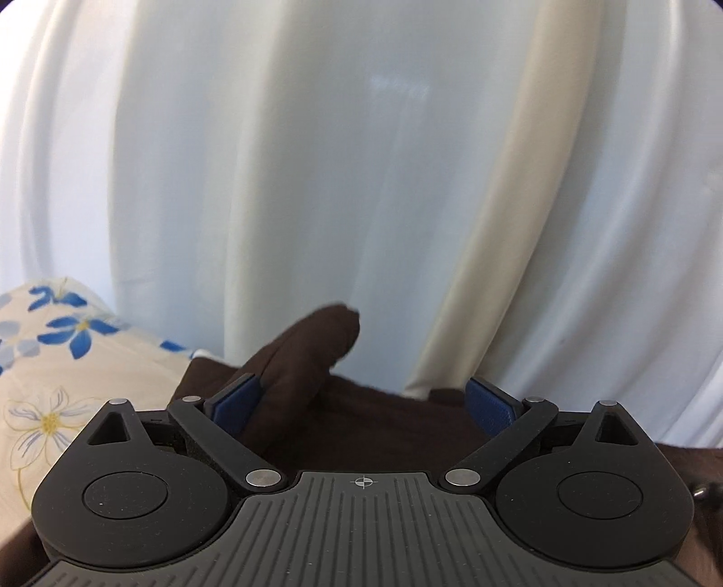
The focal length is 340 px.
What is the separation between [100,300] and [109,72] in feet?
0.944

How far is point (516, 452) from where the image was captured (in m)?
0.066

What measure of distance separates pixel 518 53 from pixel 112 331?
47.6 cm

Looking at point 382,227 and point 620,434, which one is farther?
point 382,227

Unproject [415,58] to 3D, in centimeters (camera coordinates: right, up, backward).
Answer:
(4.6, 19.7, -23.4)

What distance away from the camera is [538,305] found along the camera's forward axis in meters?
0.295

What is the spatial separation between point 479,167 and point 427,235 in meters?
0.076

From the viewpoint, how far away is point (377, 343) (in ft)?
1.088

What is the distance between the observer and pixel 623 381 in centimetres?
30.6

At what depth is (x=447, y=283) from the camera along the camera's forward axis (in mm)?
300

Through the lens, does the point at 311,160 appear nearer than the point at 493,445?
No

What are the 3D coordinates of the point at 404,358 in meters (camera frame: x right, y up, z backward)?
(0.044, -0.066, -0.332)

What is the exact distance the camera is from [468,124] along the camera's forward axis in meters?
0.249

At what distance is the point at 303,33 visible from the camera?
230mm

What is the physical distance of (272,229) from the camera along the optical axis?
0.302m

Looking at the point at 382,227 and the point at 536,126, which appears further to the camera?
the point at 382,227

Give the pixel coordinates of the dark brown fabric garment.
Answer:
[371, 420]

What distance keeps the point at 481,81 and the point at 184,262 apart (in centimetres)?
34.1
